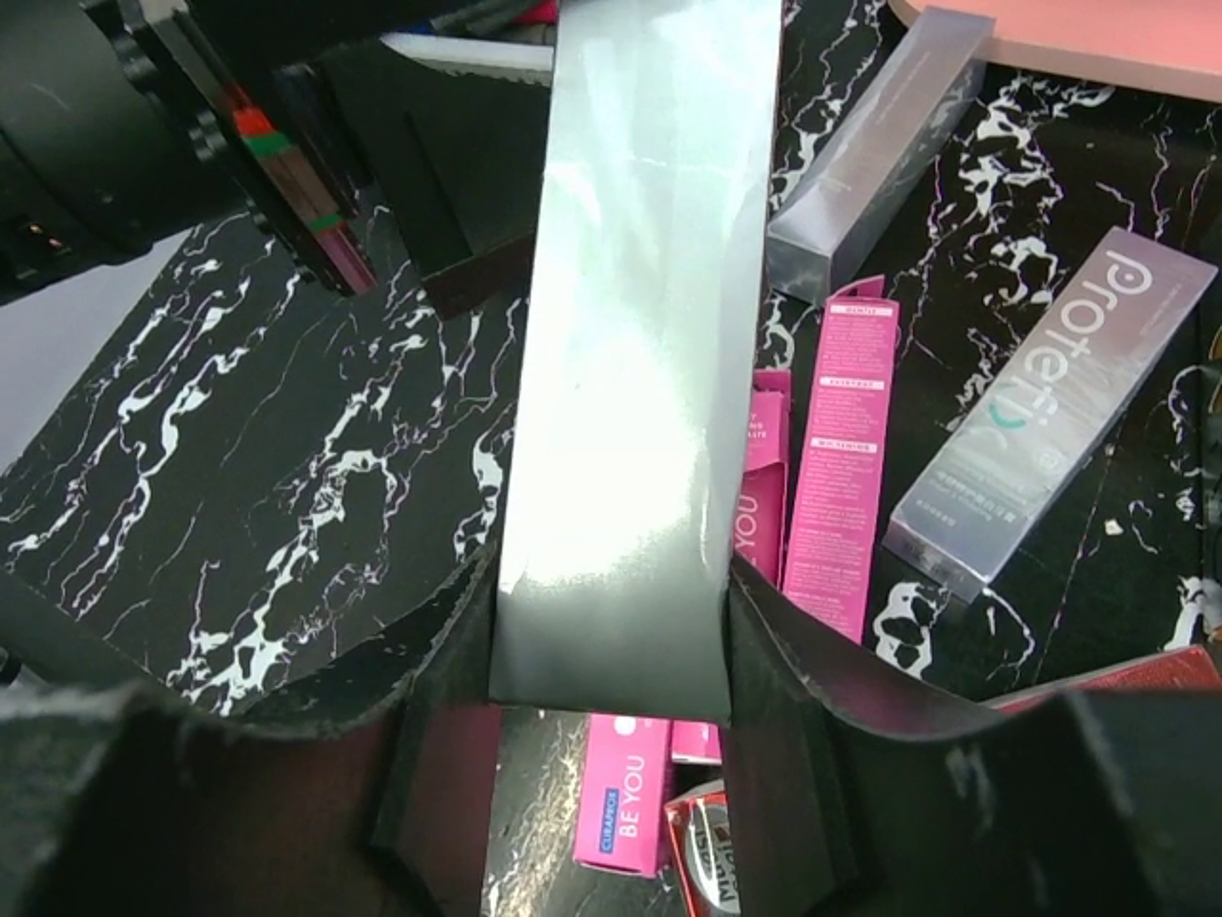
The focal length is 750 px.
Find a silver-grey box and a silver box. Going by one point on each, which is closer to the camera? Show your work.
Silver-grey box: at (1045, 411), depth ≈ 29.9 cm
Silver box: at (631, 440), depth ≈ 11.9 cm
Comparison: 11.9 < 29.9
Closer to the camera: silver box
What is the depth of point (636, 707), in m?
0.114
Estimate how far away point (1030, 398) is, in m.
0.302
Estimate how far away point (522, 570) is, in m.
0.119
